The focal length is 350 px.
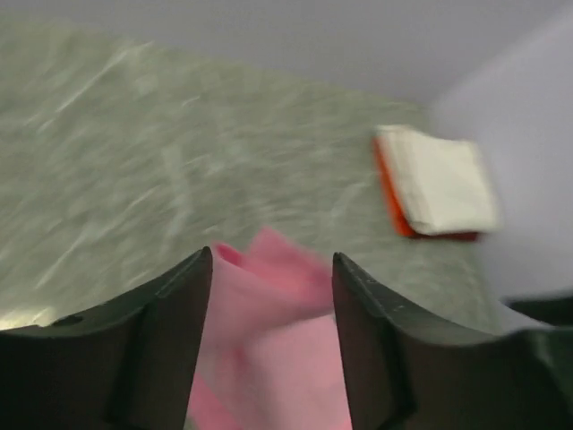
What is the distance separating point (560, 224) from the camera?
66.1cm

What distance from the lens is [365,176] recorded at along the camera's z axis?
70.5 cm

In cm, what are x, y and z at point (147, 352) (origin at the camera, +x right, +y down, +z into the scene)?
(-3.2, 3.2, 8.2)

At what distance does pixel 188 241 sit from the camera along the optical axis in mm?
467

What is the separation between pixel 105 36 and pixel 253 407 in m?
0.54

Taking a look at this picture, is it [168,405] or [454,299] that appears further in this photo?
[454,299]

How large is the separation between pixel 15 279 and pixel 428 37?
2.465ft

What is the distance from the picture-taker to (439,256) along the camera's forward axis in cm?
73.1

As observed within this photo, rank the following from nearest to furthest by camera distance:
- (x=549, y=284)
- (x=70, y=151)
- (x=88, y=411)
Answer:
(x=88, y=411)
(x=70, y=151)
(x=549, y=284)

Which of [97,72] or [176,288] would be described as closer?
[176,288]

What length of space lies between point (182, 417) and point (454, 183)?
29.92 inches

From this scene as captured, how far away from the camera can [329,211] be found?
24.35 inches

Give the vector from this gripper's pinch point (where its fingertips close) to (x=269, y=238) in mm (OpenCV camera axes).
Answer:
(-17, 15, 385)

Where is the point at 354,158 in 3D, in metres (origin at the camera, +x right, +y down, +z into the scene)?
(0.139, -0.119, 0.707)

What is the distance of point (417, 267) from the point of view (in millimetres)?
683

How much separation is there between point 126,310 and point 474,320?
0.78 m

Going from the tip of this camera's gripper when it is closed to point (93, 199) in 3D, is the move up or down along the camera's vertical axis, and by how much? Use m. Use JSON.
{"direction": "up", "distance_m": 0.040}

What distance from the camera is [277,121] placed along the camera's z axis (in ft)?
2.09

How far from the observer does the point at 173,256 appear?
45.0 cm

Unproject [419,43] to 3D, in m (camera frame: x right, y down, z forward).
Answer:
(0.261, -0.338, 0.676)

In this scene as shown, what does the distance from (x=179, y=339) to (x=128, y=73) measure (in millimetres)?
520

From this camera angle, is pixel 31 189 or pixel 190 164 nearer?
pixel 31 189

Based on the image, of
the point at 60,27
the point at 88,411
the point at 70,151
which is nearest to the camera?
the point at 88,411

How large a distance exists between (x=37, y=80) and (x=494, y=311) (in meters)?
0.92

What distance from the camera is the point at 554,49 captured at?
0.65m

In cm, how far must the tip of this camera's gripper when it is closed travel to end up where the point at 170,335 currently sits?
6.0

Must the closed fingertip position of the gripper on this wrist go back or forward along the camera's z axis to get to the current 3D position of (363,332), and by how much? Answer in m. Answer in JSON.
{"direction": "back", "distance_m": 0.060}
